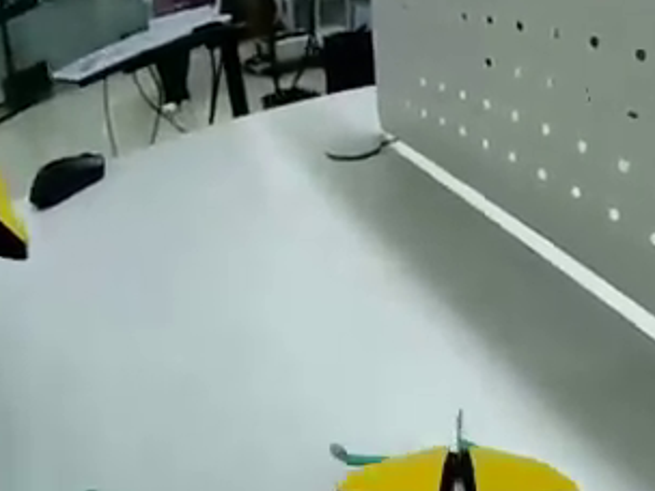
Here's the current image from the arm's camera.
The range from the camera to the spot at column 548, row 341 is 7 in.
The depth gap between the spot at column 416, row 156 and the farther spot at column 356, row 125 is 3 in.
Comparing how far the spot at column 78, row 377 and the spot at column 447, row 485 are from the camera, the nearer is the spot at column 447, row 485.
